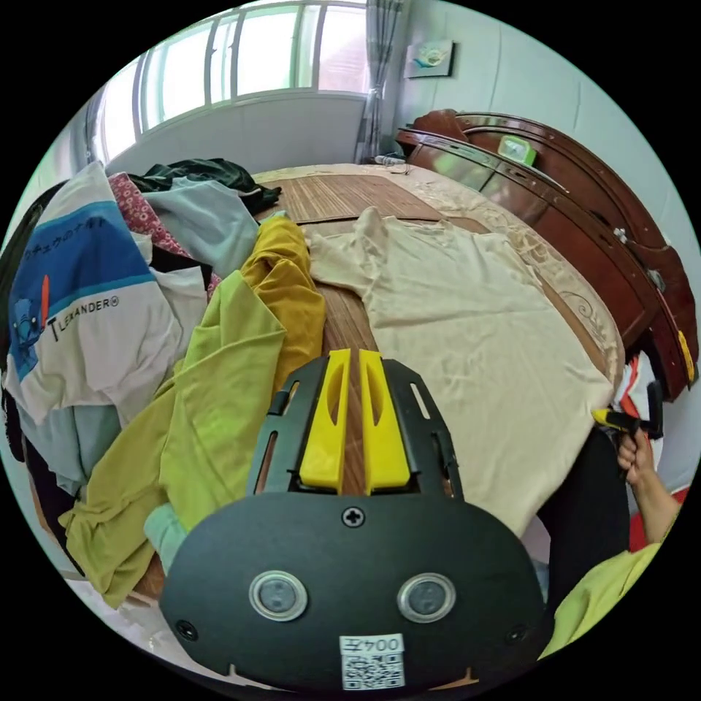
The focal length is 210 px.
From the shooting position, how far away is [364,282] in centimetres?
48.8

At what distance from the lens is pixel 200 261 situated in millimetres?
335

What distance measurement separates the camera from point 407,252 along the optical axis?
1.936 ft

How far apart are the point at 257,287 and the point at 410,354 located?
0.299 meters

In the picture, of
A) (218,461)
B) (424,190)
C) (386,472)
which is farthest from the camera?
(424,190)

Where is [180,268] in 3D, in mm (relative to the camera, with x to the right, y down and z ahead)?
(-332, -169, 286)

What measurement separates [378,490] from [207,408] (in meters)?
0.207

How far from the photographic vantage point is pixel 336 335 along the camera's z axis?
1.362 ft

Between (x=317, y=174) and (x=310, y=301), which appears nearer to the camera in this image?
(x=310, y=301)

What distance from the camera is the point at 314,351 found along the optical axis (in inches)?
12.90

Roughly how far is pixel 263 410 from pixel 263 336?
9.3 cm

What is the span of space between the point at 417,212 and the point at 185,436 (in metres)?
1.117

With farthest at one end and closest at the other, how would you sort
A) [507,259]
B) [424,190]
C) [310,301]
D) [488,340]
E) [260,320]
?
[424,190], [507,259], [488,340], [310,301], [260,320]

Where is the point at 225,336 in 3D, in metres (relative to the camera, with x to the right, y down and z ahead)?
(-0.158, -0.024, 0.223)

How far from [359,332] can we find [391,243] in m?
0.390

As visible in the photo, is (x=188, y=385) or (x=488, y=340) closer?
(x=188, y=385)

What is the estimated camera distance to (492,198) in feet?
2.937

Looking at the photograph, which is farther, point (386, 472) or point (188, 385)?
point (188, 385)

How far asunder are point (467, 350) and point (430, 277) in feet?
0.807

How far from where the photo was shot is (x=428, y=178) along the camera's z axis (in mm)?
1157

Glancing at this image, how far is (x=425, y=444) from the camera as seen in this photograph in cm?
7.2

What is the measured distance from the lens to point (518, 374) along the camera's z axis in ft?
1.283

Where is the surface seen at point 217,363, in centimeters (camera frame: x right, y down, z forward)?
(-15.7, 0.7, 20.6)
